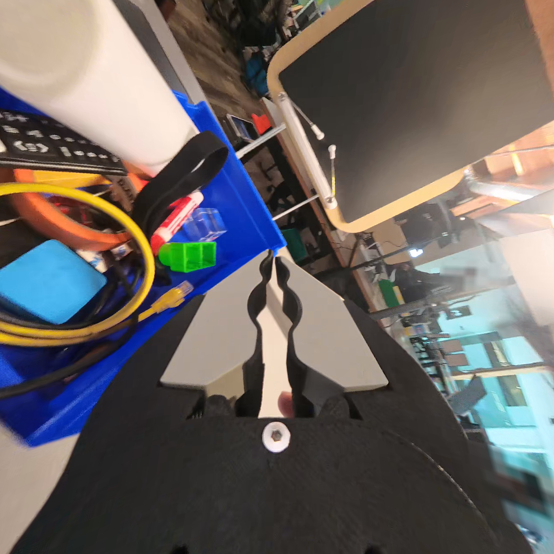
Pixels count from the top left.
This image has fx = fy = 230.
estimated depth of the spot at pixel column 307, row 215	165 centimetres
range to the spot at pixel column 17, row 481	15 centimetres
camera range gap the spot at pixel column 318, row 276 over the spot at pixel column 414, row 361	192 centimetres
foreground pick, the spot at pixel column 543, row 34 vs the spot at pixel column 378, row 97	The spot at pixel column 378, row 97
spatial distance the spot at pixel column 543, row 34 to the spot at pixel column 307, row 215	375 centimetres
the spot at pixel column 490, row 335 distance from viewpoint	498 centimetres
